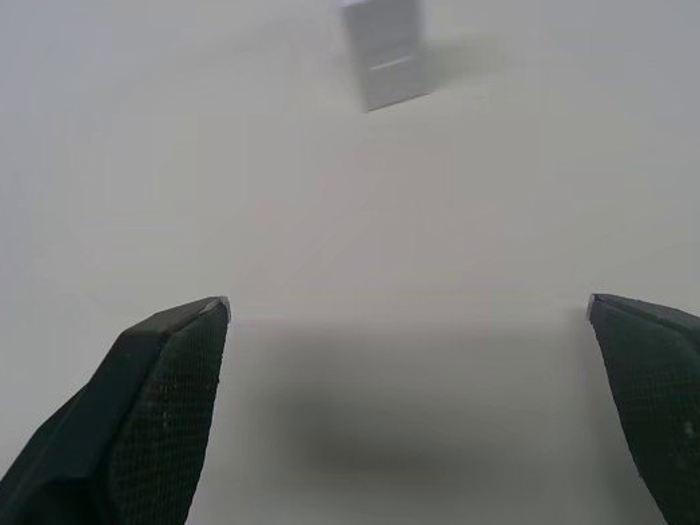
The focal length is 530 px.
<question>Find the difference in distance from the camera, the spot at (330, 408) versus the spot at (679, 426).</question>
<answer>28 millimetres</answer>
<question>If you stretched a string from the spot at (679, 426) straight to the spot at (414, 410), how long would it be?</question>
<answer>44 millimetres</answer>
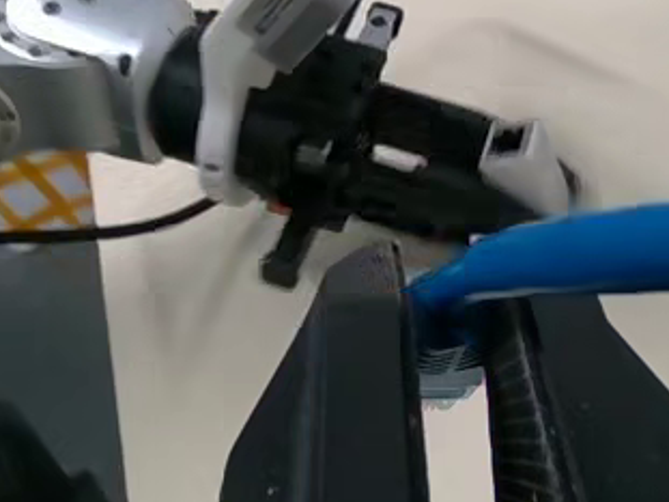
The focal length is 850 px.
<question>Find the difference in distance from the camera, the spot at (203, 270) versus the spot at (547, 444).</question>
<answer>288 millimetres</answer>
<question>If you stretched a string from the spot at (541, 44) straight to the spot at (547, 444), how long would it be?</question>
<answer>304 millimetres</answer>
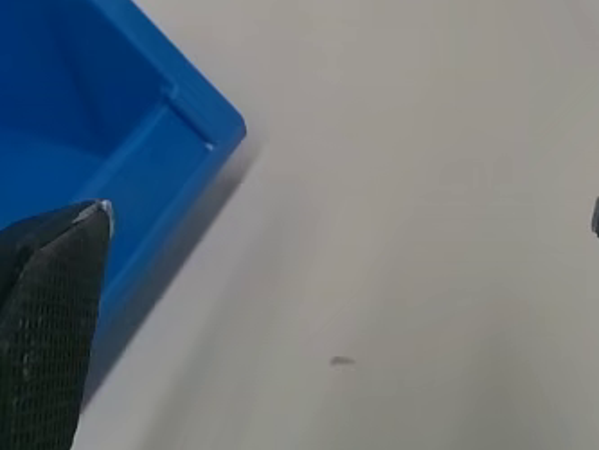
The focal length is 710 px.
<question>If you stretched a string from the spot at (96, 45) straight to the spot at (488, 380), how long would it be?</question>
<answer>146 millimetres</answer>
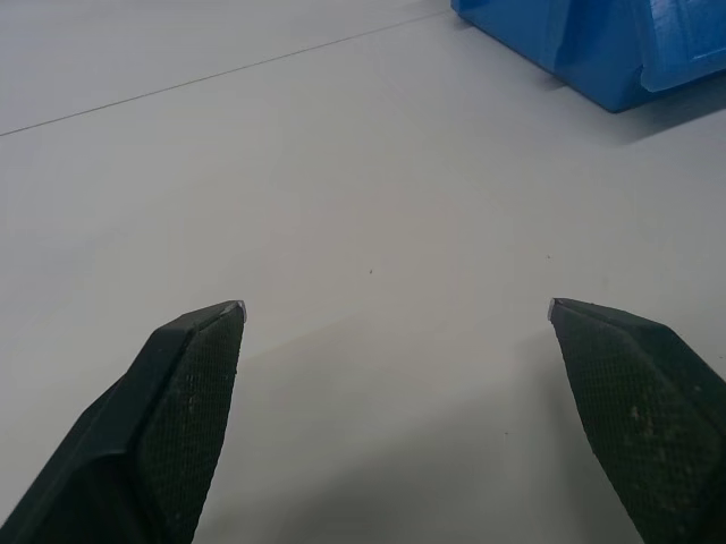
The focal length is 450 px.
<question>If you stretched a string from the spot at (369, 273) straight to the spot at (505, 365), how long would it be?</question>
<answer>51 millimetres</answer>
